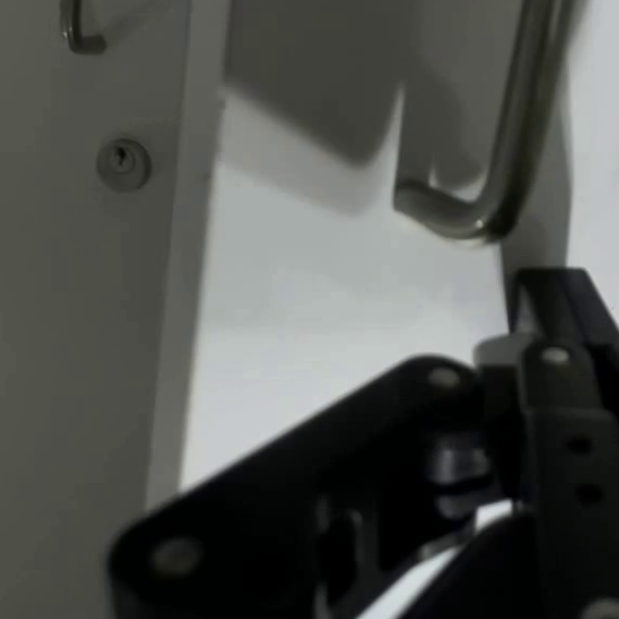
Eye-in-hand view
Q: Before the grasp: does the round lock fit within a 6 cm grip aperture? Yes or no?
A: Yes.
